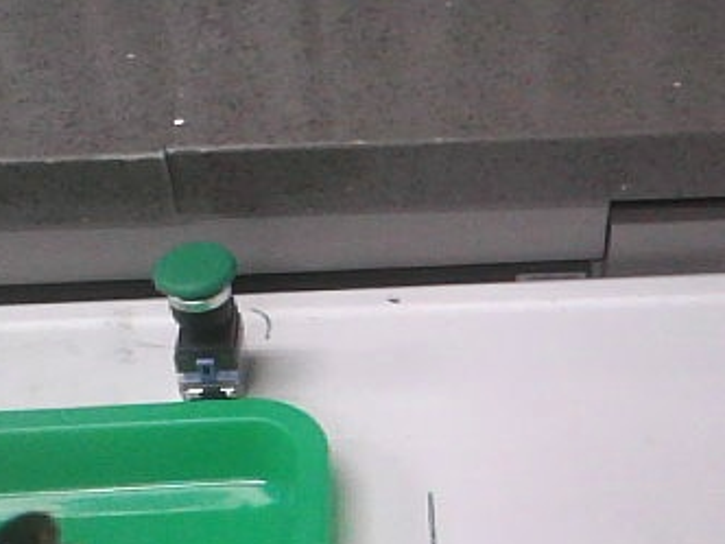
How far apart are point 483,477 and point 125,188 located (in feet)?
0.752

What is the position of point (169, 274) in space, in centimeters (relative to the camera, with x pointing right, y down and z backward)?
(-8.8, 0.1, -49.0)

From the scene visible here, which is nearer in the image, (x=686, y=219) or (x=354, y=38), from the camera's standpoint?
(x=686, y=219)

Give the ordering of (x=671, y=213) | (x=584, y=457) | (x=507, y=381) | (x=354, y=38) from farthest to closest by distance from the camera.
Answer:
(x=354, y=38) → (x=671, y=213) → (x=507, y=381) → (x=584, y=457)

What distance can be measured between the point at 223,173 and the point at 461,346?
0.492ft

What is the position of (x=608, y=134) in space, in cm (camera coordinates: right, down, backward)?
(12.2, -6.8, -53.2)

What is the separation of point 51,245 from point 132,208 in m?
0.058

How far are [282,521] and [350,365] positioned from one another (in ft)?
0.342

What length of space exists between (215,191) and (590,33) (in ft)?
0.785

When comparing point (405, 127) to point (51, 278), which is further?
point (51, 278)

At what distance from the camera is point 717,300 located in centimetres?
57.2

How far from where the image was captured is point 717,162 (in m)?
0.538

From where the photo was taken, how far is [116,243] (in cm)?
58.1

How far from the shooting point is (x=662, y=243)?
587 millimetres

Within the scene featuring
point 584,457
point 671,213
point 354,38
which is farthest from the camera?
point 354,38

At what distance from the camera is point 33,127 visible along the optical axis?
22.12 inches

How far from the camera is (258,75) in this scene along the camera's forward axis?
23.54 inches

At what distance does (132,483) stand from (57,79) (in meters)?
0.244

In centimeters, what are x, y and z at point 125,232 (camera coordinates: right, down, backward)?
(-12.6, -2.1, -57.6)

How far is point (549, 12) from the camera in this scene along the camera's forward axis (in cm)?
65.0

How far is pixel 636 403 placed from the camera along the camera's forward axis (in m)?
0.513

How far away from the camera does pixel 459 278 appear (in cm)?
60.1

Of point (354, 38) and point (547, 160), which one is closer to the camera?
point (547, 160)
